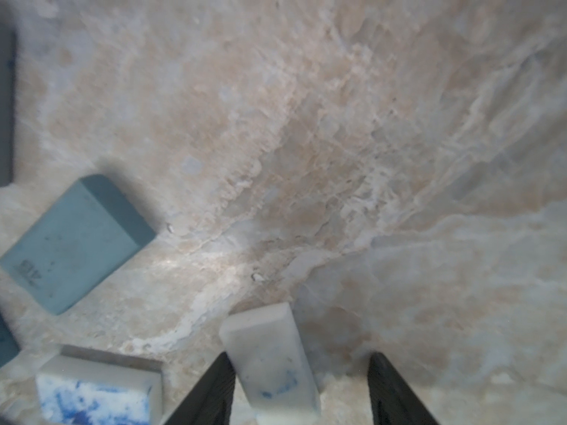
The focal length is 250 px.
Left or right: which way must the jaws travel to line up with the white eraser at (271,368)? left
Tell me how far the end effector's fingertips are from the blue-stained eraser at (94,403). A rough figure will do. 3in
